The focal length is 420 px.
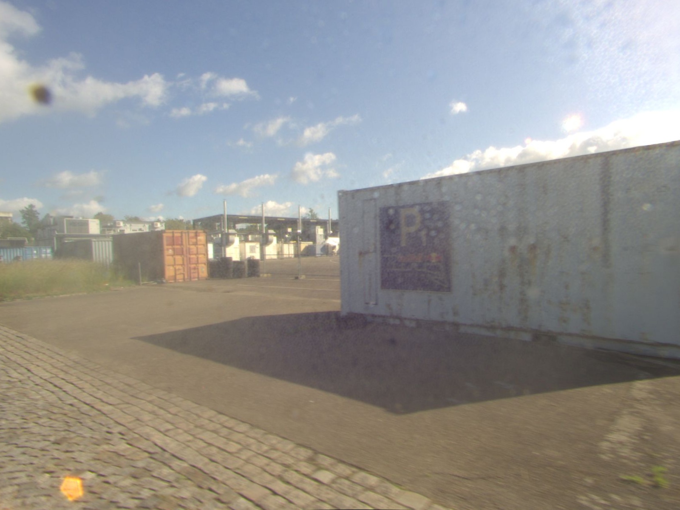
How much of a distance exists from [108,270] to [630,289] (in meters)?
20.4

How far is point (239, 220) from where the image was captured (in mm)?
76557

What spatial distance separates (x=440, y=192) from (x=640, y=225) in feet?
9.57

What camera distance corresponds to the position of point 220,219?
73.7 meters

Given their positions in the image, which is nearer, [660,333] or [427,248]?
[660,333]

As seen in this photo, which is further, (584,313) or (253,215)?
(253,215)

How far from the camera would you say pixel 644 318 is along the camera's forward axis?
16.8ft

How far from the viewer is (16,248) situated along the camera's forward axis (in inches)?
1717

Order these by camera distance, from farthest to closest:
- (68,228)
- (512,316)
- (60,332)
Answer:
(68,228) → (60,332) → (512,316)

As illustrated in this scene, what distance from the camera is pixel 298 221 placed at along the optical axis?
76347 millimetres

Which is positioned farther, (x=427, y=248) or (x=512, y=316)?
(x=427, y=248)

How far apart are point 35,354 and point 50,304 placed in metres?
7.81

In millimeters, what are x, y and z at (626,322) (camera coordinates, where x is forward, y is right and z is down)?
(5252, 3718, 846)

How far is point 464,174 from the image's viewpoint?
265 inches

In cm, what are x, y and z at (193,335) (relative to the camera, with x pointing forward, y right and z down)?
(763, -263, 140)

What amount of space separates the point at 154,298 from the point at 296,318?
7.05 m

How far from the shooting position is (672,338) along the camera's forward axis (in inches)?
194

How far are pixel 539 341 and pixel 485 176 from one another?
2510mm

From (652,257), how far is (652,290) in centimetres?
40

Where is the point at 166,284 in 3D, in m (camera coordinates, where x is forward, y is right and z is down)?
(19.72, -8.04, 1.30)

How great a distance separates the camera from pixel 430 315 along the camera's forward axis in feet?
23.7

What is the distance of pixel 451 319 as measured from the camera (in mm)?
6957

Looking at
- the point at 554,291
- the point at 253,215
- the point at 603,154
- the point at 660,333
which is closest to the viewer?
the point at 660,333
